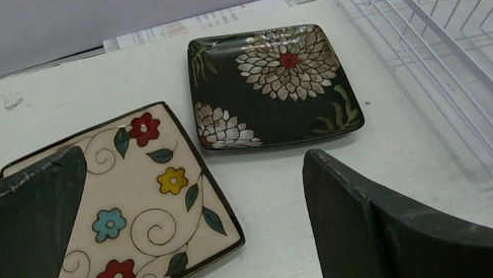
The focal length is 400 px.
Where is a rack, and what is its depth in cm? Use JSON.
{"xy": [464, 35], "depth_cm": 56.3}
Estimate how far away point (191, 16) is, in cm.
65.5
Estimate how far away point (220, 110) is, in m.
0.495
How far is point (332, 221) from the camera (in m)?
0.113
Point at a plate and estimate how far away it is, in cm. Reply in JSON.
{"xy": [272, 87], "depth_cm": 51.6}
